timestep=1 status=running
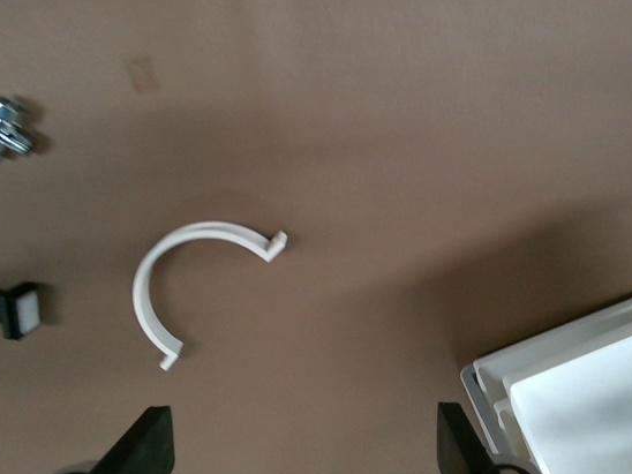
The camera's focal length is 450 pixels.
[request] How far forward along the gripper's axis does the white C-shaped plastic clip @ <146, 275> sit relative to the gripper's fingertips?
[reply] 11.4 in.
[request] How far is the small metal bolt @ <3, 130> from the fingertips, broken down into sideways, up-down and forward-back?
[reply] Left by 11.0 in, up by 5.6 in, forward by 9.2 in.
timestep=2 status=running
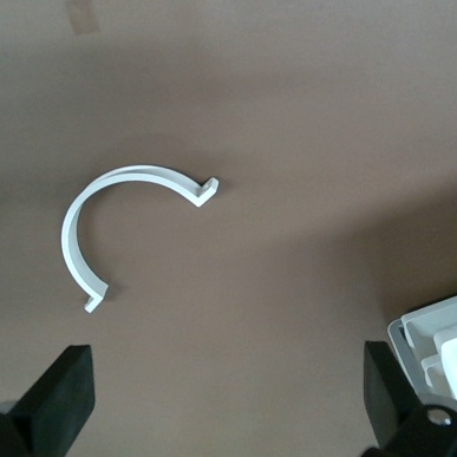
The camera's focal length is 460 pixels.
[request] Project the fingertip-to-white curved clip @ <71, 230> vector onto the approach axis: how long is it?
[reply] 11.7 in.
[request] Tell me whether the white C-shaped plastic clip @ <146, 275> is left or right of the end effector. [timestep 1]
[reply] Left.
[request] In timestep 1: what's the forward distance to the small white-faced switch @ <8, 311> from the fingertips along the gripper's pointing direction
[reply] 10.4 in.
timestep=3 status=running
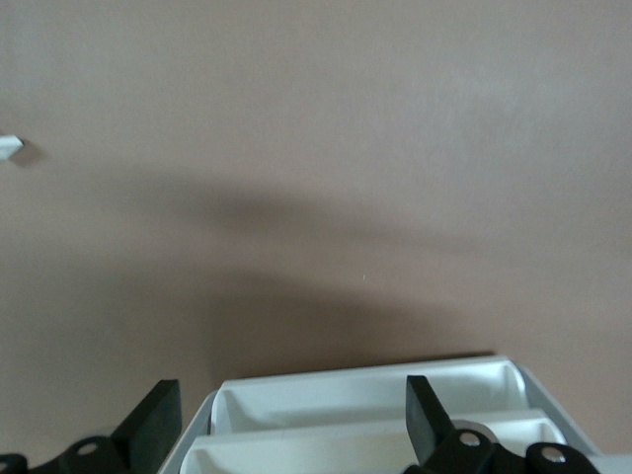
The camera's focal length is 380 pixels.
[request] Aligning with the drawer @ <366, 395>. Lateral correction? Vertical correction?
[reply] Right by 2.0 in, down by 3.3 in.
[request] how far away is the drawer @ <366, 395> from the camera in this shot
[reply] 12.9 in.
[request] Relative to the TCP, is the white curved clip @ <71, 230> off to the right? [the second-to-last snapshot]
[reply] No.
